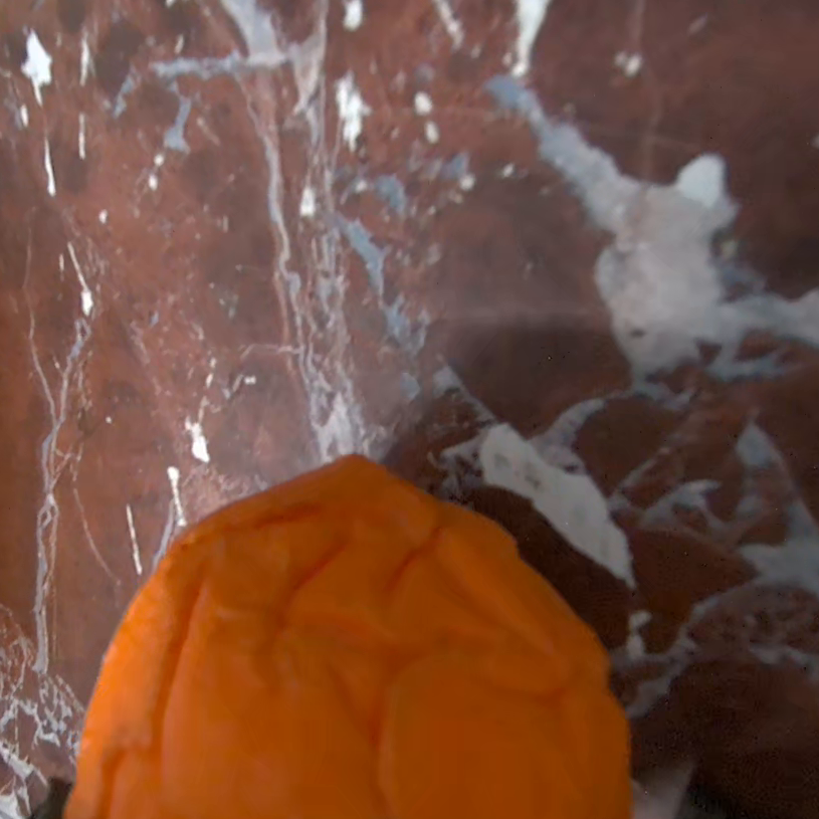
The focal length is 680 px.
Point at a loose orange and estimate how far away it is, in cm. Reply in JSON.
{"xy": [353, 737], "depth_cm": 7.2}
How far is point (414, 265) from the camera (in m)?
0.10
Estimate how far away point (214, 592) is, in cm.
8.0
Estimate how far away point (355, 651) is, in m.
0.08
